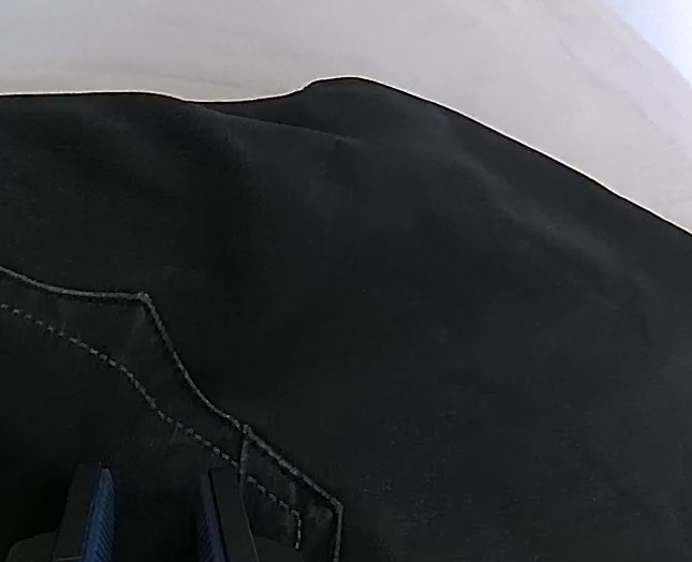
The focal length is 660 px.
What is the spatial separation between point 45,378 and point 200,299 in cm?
3.9

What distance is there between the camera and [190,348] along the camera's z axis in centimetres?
13.3

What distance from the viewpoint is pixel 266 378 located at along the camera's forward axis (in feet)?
0.45

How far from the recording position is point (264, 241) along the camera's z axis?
15.3 cm

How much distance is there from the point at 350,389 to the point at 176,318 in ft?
0.14

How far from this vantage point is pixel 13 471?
10.0cm

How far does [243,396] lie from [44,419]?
41 mm

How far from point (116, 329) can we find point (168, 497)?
3.6cm

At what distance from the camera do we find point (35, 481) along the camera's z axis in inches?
4.01

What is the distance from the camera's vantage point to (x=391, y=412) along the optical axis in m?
0.15

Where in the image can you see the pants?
[65,316]

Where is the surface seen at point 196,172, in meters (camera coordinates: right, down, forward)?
(-0.035, -0.027, 0.156)

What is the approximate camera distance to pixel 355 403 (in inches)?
5.72

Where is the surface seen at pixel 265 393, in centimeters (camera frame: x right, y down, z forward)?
(-1.7, 2.3, 13.6)

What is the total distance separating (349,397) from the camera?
145 millimetres
